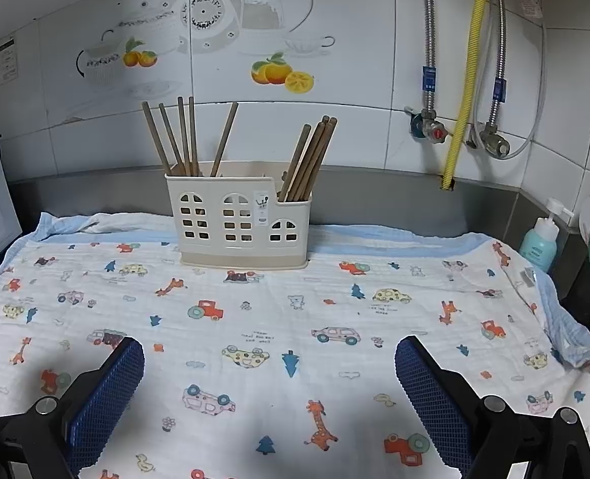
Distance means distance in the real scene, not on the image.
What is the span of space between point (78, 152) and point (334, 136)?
500mm

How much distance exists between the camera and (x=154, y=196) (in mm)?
525

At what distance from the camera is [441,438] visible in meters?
0.070

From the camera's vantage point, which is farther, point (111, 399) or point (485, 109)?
point (485, 109)

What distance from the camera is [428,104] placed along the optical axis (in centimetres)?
44.3

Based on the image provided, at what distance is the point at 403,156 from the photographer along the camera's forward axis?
0.524 meters

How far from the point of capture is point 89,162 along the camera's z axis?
51.3 cm

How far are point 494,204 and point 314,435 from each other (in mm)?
545

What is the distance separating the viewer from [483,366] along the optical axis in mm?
303

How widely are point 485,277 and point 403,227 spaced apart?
0.181m

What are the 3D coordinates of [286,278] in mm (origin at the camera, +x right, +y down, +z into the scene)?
(-12, 55, 441)

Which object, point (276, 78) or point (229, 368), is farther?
point (276, 78)

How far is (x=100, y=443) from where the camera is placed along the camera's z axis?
0.062 meters

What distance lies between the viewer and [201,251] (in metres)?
0.444

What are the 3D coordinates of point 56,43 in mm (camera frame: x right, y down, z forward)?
(-444, -389, 377)

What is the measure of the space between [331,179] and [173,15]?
39.4cm

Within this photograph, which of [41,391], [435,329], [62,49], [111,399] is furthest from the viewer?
[62,49]

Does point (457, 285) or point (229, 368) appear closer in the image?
point (229, 368)

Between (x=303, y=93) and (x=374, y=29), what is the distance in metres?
0.167

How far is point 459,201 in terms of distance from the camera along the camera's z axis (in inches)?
21.15

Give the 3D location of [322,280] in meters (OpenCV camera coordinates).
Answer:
(0.040, 0.058, 0.440)

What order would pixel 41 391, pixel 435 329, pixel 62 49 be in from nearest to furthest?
pixel 41 391 → pixel 435 329 → pixel 62 49

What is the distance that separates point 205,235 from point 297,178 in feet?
0.521
